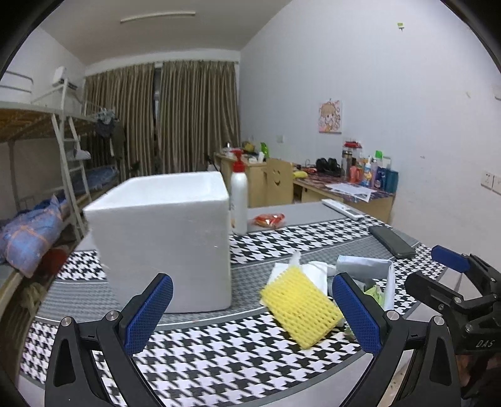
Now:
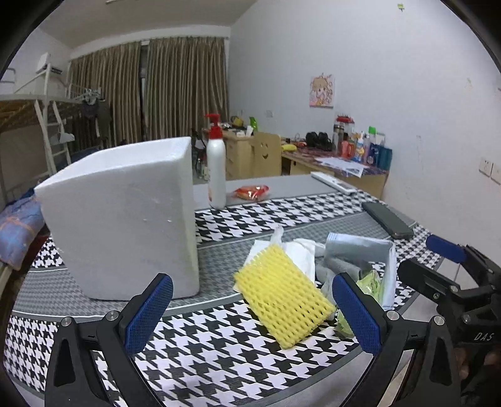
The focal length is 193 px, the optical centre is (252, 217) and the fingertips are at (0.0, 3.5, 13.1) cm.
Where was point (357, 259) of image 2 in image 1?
[363, 277]
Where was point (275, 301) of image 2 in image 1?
[296, 311]
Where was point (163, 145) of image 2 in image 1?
[197, 179]
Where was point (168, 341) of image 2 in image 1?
[205, 346]
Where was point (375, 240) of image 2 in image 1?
[378, 260]
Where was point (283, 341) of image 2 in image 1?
[303, 342]
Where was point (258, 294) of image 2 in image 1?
[282, 306]
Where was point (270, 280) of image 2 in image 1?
[291, 295]
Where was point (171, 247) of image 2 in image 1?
[211, 268]
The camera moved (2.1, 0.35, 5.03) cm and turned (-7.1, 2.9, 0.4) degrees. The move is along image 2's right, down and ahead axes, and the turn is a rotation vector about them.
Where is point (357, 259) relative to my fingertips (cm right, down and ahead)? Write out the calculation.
Match in image 1: (363, 277)
Lens distortion: too large to triangulate
Depth by eye ≈ 22.0 cm
Right of the camera ≈ 13.6 cm
Down from the camera ≈ 5.4 cm
Offset = (right, down, depth) - fingertips = (13.6, 5.4, 22.0) - (0.0, 3.5, 13.1) = (13.6, 1.9, 8.9) cm
Would closing now pinch that exact spot? no
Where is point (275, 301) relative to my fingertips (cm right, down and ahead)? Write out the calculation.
Match in image 1: (296, 311)
Lens distortion: too large to triangulate
Depth by eye ≈ 18.6 cm
Right of the camera ≈ 2.4 cm
Down from the camera ≈ 8.6 cm
Offset = (right, down, depth) - fingertips = (2.4, 8.6, 18.6) - (0.0, 3.5, 13.1) = (2.4, 5.1, 5.5) cm
Would closing now pinch that exact spot? no
